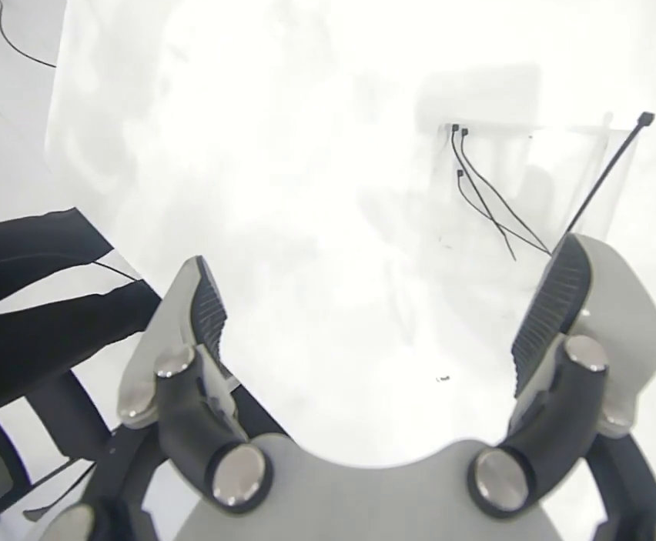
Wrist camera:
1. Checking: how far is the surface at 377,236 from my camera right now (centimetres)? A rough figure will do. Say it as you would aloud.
Twenty-six centimetres
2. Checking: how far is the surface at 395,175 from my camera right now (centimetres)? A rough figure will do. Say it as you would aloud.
Twenty-three centimetres
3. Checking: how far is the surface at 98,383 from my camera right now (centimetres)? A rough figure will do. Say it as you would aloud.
Two hundred forty-nine centimetres
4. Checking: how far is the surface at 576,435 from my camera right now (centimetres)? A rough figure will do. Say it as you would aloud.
Six centimetres
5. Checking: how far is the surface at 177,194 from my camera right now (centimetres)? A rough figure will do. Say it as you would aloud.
Thirty-five centimetres
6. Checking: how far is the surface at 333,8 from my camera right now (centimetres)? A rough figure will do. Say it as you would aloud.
Twenty-one centimetres
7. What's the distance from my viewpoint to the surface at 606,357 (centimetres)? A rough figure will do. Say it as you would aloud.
Seven centimetres
